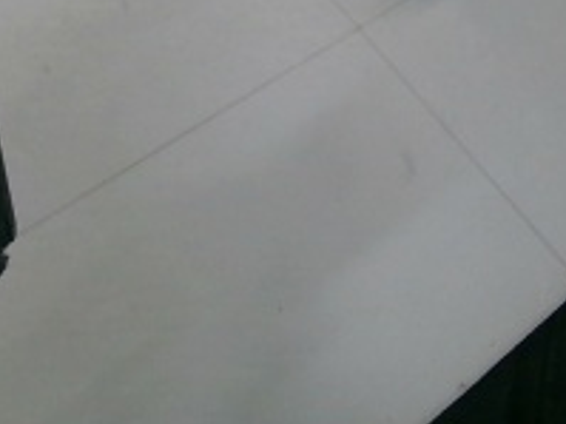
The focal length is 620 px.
pixel 536,422 observed depth	17.2 cm
spatial distance pixel 516,163 to pixel 541,368	6.3 cm
lens-to-pixel 541,368 distance	17.7 cm
